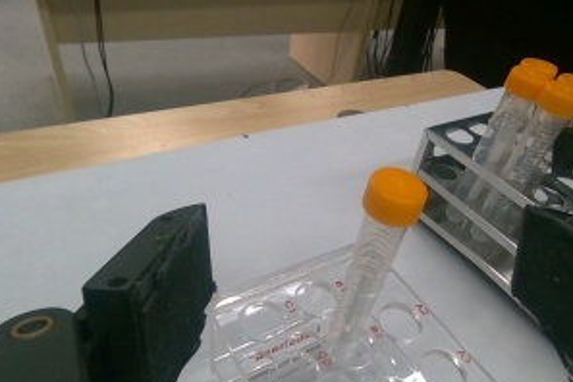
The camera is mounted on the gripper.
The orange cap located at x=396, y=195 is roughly 19 millimetres across.
